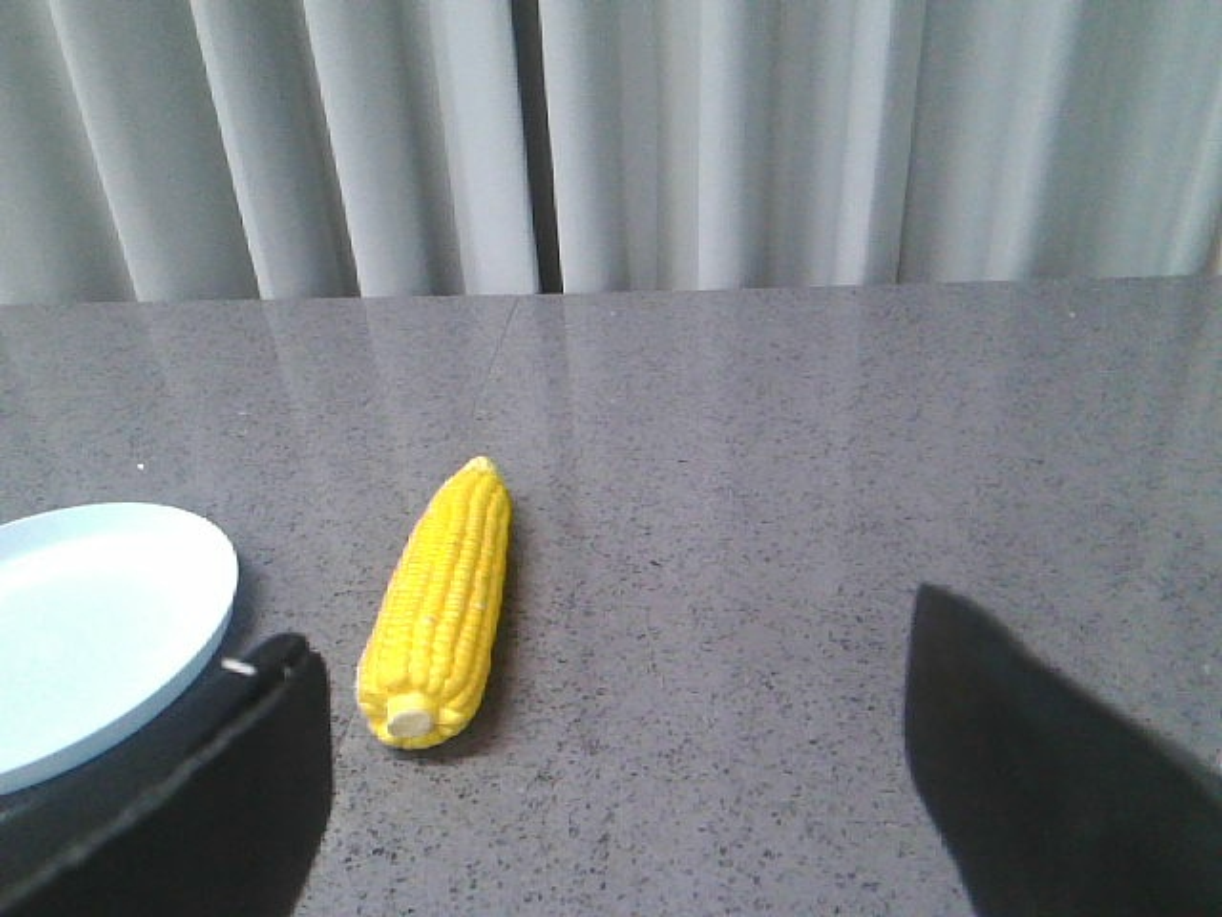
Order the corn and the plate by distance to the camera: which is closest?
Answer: The corn.
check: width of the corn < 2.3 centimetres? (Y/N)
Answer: N.
